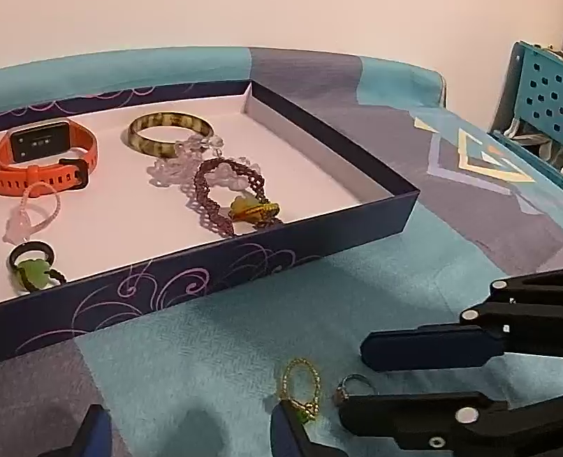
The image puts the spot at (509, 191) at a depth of 39.1 centimetres.
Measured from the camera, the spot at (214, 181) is 25.7 centimetres away.
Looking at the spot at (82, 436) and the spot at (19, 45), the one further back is the spot at (19, 45).
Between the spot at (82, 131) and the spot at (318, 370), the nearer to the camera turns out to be the spot at (318, 370).
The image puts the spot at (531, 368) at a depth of 20.0 centimetres.
